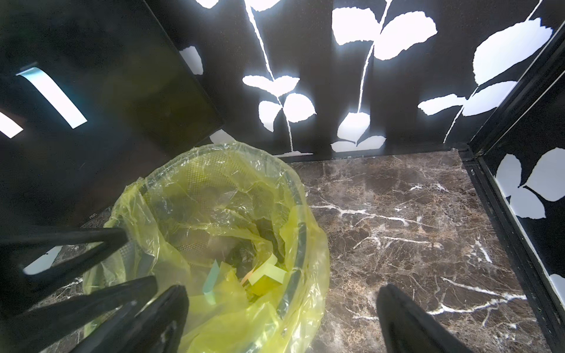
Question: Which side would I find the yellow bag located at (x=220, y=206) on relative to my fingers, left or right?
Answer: left

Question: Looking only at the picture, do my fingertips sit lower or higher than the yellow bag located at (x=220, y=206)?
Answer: lower

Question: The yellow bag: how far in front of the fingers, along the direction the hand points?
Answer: about 23.0 cm

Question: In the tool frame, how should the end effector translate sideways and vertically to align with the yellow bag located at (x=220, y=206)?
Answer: left by 10.6 cm; down by 10.5 cm

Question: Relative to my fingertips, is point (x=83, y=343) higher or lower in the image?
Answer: lower

